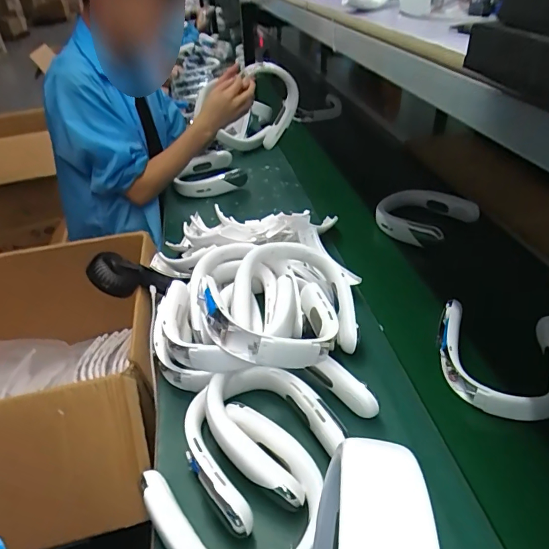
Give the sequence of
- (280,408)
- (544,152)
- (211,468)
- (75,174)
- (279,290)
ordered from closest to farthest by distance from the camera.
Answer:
(544,152) → (211,468) → (280,408) → (279,290) → (75,174)

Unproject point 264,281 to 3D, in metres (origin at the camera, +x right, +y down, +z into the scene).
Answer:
(-0.018, 0.013, 0.782)

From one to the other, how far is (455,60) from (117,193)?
866mm

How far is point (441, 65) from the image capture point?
440 mm

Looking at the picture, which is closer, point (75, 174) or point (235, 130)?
point (75, 174)

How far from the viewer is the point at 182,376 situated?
2.192 feet

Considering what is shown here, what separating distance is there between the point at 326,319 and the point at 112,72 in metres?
0.94

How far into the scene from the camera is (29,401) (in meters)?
0.59

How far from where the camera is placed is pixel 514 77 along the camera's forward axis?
297 millimetres

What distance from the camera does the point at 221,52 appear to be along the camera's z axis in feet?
8.46

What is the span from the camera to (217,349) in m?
0.58

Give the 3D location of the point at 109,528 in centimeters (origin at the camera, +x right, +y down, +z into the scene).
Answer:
(-22.2, 34.3, 57.8)

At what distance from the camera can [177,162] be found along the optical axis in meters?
1.23

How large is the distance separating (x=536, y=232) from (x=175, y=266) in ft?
2.73

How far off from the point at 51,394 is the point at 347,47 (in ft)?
2.23

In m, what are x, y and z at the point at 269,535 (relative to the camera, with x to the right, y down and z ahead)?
(-0.006, 0.312, 0.513)

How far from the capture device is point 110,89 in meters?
0.97

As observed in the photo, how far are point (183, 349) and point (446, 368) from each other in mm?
410

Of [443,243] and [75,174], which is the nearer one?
[443,243]

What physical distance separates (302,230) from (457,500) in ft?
1.88

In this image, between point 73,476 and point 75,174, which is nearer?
point 73,476

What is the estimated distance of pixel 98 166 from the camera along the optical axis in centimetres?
100.8

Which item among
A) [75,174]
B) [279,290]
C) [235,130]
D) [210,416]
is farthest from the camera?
[235,130]
